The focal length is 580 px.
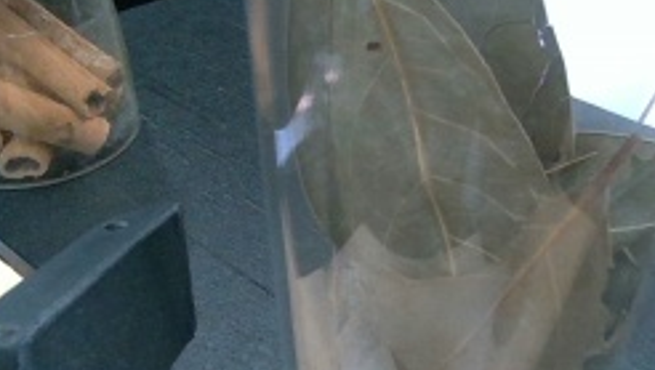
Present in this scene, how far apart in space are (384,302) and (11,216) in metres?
0.143

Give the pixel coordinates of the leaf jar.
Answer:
[448,179]

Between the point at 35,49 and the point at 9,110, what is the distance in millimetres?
21

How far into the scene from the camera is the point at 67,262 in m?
0.078

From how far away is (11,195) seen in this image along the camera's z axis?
0.198 meters

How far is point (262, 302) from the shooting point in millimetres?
160

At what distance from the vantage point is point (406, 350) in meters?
0.093

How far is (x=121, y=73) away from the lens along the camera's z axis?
0.209m

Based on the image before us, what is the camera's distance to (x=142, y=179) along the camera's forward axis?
0.204 meters

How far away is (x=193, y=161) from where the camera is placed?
21.1 cm

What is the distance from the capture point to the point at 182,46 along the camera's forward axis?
0.925ft

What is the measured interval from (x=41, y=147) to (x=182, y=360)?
9.2 centimetres

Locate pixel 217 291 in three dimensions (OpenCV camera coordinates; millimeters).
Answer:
(-30, 29, 164)

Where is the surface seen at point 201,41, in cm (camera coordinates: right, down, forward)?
(-5.8, -6.8, 28.5)
